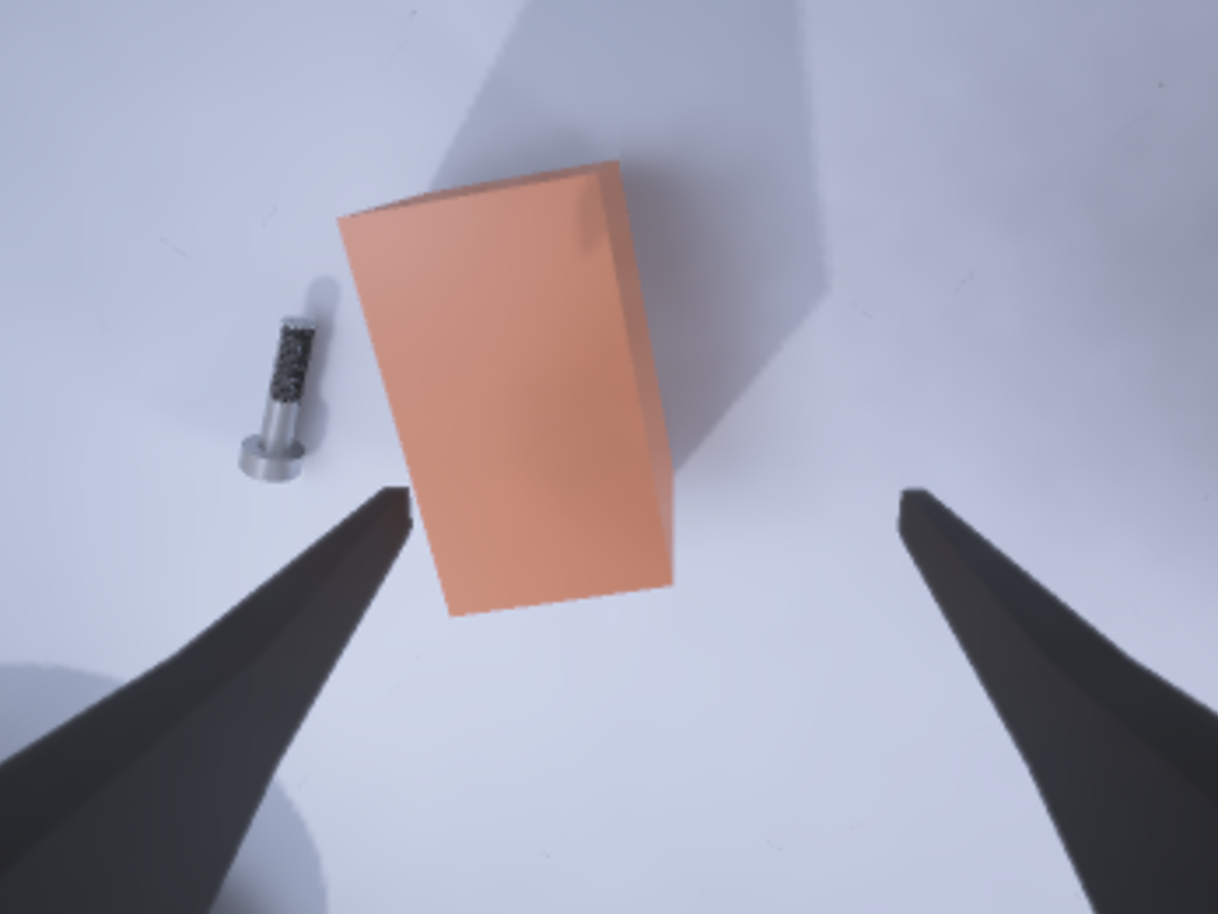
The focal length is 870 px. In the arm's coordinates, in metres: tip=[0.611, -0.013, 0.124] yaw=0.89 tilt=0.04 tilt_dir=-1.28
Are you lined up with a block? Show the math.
Block: at (523, 386)
Where the gripper would land: (664, 350)
Error right in the picture: about -0.032 m
Error up in the picture: about 0.010 m (measured in the arm's xy plane; from this camera angle, the point appears below the landing spot)
Picture right, in the arm's axes = (cos(yaw), sin(yaw)) = (cos(0.89), sin(0.89)) = (0.629, 0.777)
Picture up, in the arm's axes = (-sin(yaw), cos(yaw)) = (-0.777, 0.629)
Move = error right * picture right + error up * picture up = -0.032 * (0.629, 0.777) + 0.010 * (-0.777, 0.629) = (-0.028, -0.019) m
Goal = tip + move = (0.611, -0.013) + (-0.028, -0.019) = (0.583, -0.032) m
Length of the move = sqrt((-0.028)^2 + (-0.019)^2) = 0.034 m
Lined up (within 0.02 m)? 0.034 >= 0.02, so no
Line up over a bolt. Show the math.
Bolt: at (285, 404)
Where the gripper would land: (664, 350)
Error right in the picture: about -0.117 m
Error up in the picture: about -0.015 m
Picture right, in the arm's axes = (cos(yaw), sin(yaw)) = (cos(0.89), sin(0.89)) = (0.629, 0.777)
Picture up, in the arm's axes = (-sin(yaw), cos(yaw)) = (-0.777, 0.629)
Move = error right * picture right + error up * picture up = -0.117 * (0.629, 0.777) + (-0.015) * (-0.777, 0.629) = (-0.062, -0.100) m
Goal = tip + move = (0.611, -0.013) + (-0.062, -0.100) = (0.549, -0.113) m
Length of the move = sqrt((-0.062)^2 + (-0.100)^2) = 0.118 m
Lined up to begin with (within 0.02 m)? 0.118 >= 0.02, so no
